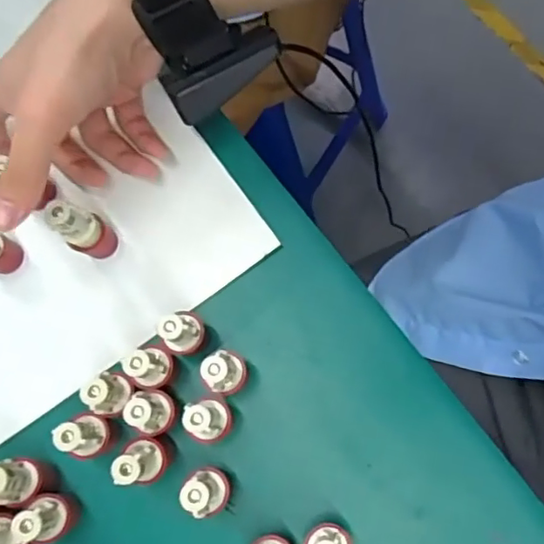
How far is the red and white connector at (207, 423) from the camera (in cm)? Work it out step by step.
Opposite edges: (181, 420), (233, 420)
Actual size ≈ 2.8 cm
Size in pixels = 233 − 181 = 52 px
Focal length ≈ 570 px
Distance from the camera = focal length × actual size / size in pixels = 570 × 2.8 / 52 = 30.7 cm
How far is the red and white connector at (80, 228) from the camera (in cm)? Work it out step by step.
Opposite edges: (43, 214), (118, 245)
Actual size ≈ 4.6 cm
Size in pixels = √((118 − 43)² + (245 − 214)²) = 81 px
Distance from the camera = focal length × actual size / size in pixels = 570 × 4.6 / 81 = 32.4 cm
